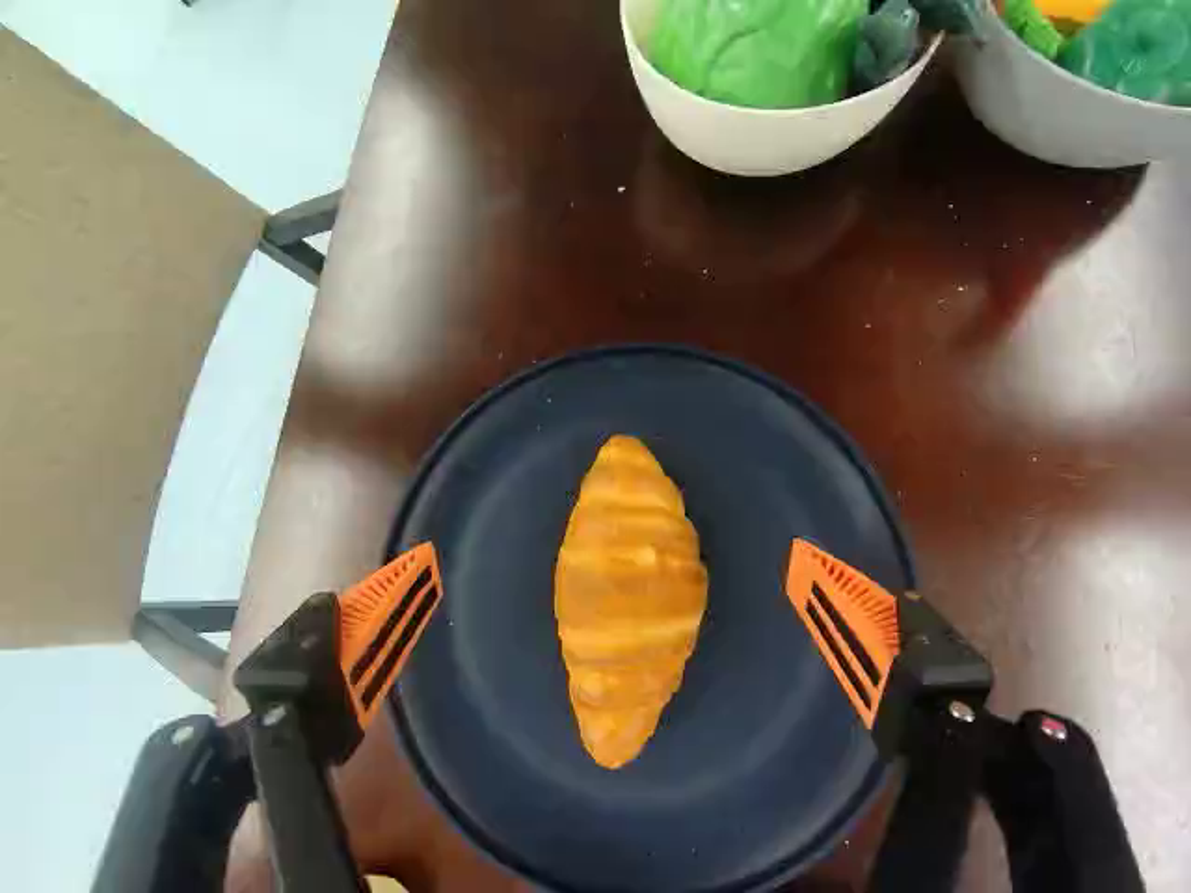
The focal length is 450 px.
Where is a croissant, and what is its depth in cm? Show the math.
Position in the image: (629, 598)
Endpoints: (630, 438), (630, 759)
Size in pixels = 759 - 438 = 321 px
True size ≈ 14.0 cm
Depth = focal length × true size / size in pixels = 450 × 14.0 / 321 = 19.6 cm
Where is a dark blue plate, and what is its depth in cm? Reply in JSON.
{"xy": [747, 791], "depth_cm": 19.6}
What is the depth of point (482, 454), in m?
0.242
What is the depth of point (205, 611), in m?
0.498
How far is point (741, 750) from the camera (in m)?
0.202
